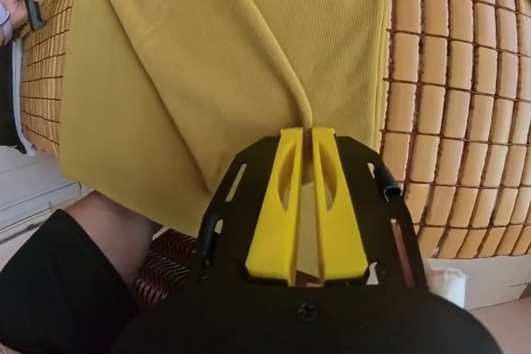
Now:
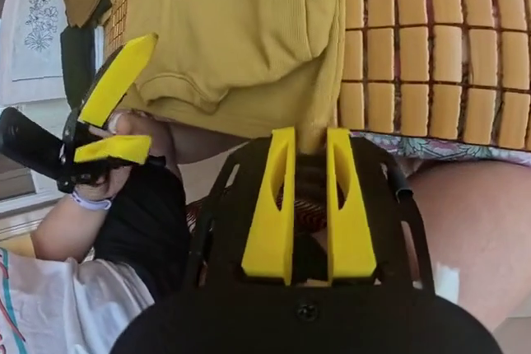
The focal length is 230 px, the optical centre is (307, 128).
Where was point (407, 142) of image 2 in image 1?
hidden
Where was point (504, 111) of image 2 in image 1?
[446, 240]
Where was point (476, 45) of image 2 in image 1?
[437, 198]
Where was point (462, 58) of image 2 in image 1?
[424, 207]
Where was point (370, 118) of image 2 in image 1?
hidden
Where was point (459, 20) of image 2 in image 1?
[430, 178]
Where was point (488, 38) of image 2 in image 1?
[448, 192]
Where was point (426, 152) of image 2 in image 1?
hidden
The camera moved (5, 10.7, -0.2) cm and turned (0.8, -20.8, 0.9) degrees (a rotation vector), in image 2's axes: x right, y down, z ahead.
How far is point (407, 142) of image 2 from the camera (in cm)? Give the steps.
Same point in image 1: hidden, so can't triangulate
Depth by eye ≈ 16.4 cm
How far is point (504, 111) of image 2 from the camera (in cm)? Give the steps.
Same point in image 1: (446, 240)
Lens distortion: too large to triangulate
Depth by eye ≈ 11.2 cm
